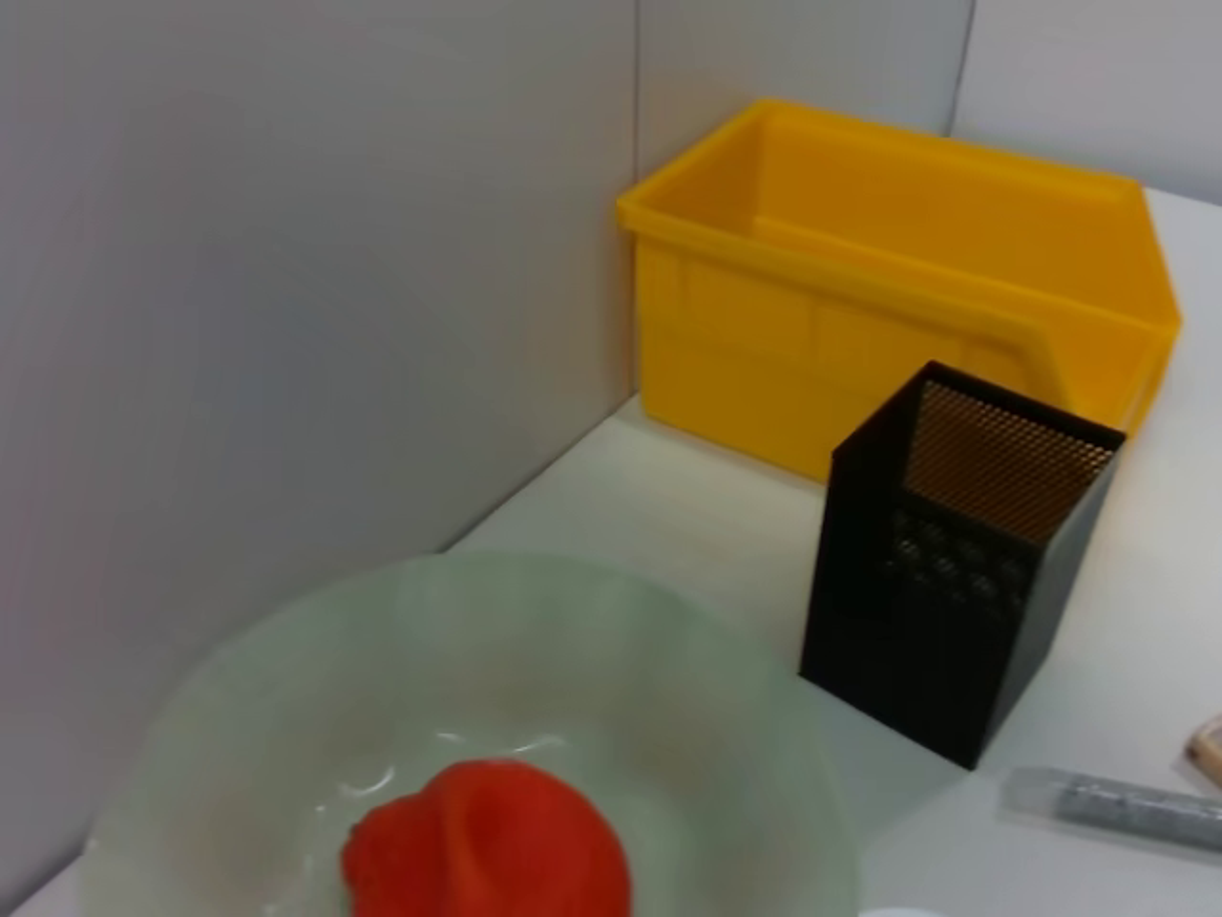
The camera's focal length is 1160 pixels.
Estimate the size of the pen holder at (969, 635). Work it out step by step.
Physical size ≈ 12.8 cm
Edges: (877, 719), (1003, 389)
Apparent size = √((1003 - 877)² + (719 - 389)²) = 353 px
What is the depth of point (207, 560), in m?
0.383
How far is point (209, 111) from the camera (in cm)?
31.9
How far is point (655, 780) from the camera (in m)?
0.401
